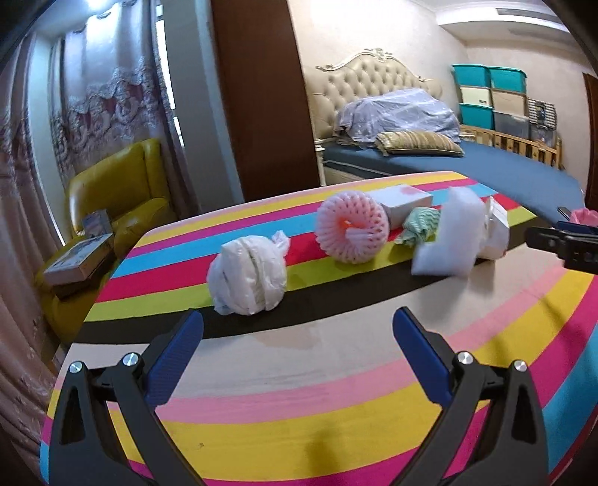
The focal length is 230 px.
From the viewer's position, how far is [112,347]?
0.609ft

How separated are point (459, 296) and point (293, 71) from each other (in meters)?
0.754

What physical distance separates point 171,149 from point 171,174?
18.6 cm

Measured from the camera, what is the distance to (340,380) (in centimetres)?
14.3

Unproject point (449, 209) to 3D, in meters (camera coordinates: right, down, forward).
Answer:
(0.143, -0.034, 0.185)

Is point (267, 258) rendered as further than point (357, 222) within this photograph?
No

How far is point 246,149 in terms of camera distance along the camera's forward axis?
660 millimetres

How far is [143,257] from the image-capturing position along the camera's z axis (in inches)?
14.54

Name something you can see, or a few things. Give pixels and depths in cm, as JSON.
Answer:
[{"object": "white box", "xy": [404, 200], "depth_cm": 29.4}, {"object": "green-and-white crumpled wrapper", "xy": [419, 224], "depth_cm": 23.5}, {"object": "striped tablecloth", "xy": [336, 374], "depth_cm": 14.8}, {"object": "crushed white carton", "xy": [495, 228], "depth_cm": 17.2}, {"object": "white foam block", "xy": [449, 239], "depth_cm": 19.1}, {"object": "crumpled white plastic bag", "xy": [249, 276], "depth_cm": 18.9}]

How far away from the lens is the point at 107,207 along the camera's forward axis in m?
1.088

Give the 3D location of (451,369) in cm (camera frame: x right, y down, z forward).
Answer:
(5.5, 4.4, 6.1)

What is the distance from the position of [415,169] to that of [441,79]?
100.42 inches

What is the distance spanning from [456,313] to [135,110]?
1965 millimetres

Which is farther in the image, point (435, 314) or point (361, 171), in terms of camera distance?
point (361, 171)

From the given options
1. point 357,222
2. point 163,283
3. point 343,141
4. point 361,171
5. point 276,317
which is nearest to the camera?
point 276,317

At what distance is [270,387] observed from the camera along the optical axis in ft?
0.480

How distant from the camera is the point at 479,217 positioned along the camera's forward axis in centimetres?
16.5

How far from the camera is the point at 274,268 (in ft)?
0.689
